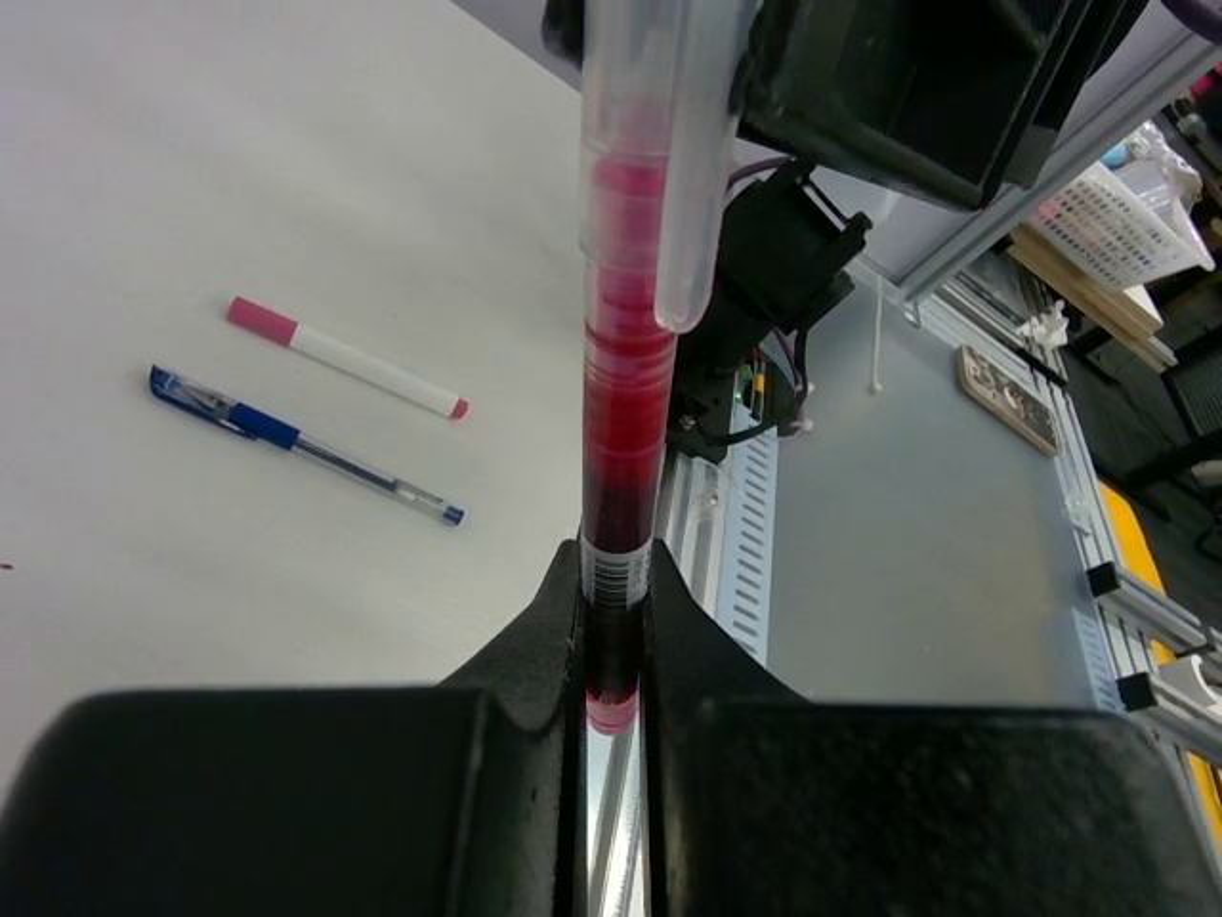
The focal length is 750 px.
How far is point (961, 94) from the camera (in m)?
0.108
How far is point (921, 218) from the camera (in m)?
0.761
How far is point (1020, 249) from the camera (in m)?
0.949
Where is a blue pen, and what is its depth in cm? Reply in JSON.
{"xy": [188, 396], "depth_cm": 32.3}
